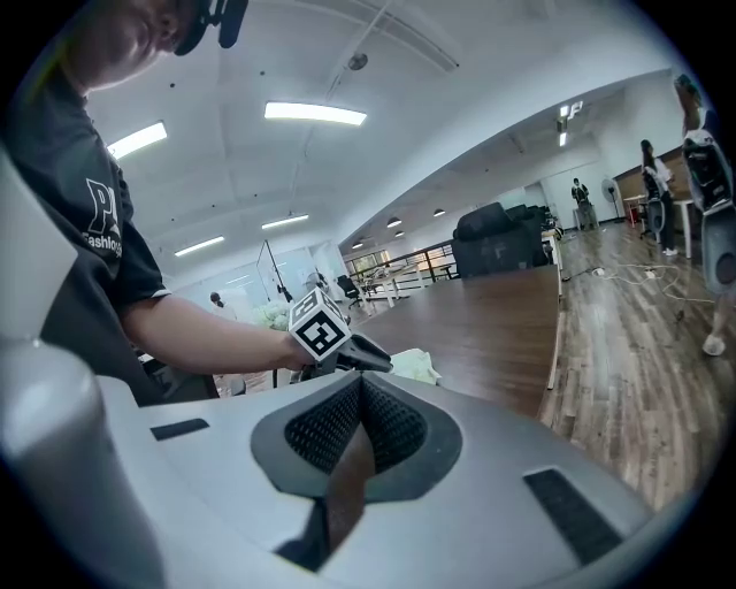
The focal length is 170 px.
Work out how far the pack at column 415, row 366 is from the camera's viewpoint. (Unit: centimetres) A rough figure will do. It's 33 centimetres away.
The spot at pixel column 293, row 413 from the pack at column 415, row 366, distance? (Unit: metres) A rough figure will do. Close to 0.32 metres.
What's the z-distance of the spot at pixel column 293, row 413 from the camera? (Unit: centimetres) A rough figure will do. Around 6 centimetres.
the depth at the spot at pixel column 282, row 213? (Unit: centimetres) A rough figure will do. 467 centimetres from the camera.
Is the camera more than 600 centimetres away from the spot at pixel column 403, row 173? no
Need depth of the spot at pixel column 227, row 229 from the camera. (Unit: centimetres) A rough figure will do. I'd say 394 centimetres.
